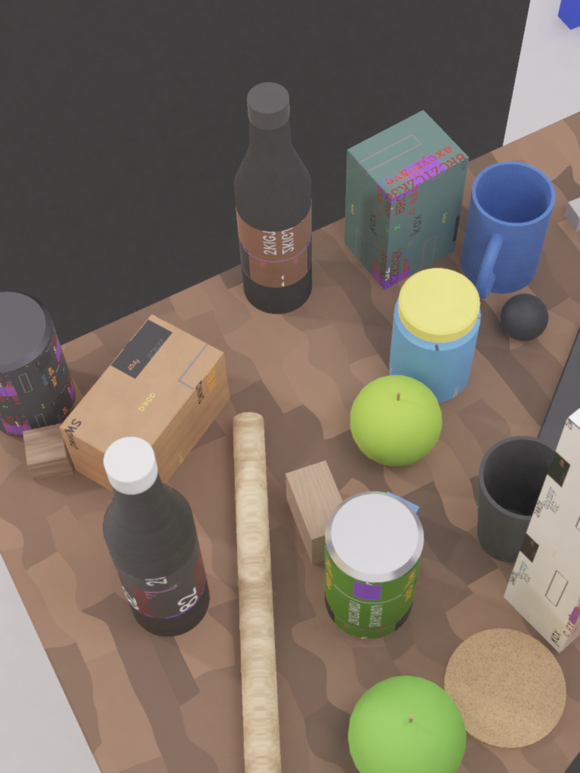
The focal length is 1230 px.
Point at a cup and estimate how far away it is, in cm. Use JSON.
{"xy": [513, 490], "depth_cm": 93.2}
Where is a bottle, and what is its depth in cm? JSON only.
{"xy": [153, 543], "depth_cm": 78.0}
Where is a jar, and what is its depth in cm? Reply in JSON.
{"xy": [436, 331], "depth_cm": 91.6}
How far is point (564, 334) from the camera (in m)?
1.04
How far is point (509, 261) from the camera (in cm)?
102.1
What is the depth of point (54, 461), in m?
0.96
